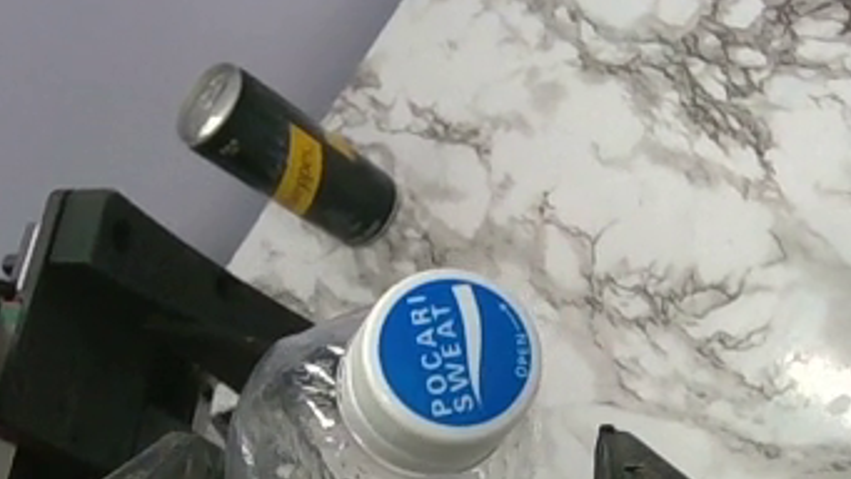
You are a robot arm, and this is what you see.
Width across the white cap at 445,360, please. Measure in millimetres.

28 millimetres

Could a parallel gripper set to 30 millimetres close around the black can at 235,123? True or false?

False

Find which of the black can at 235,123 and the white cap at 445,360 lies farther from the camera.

The black can

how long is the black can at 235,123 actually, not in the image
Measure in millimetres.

150 millimetres

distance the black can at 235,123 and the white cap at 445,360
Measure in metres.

0.437 metres

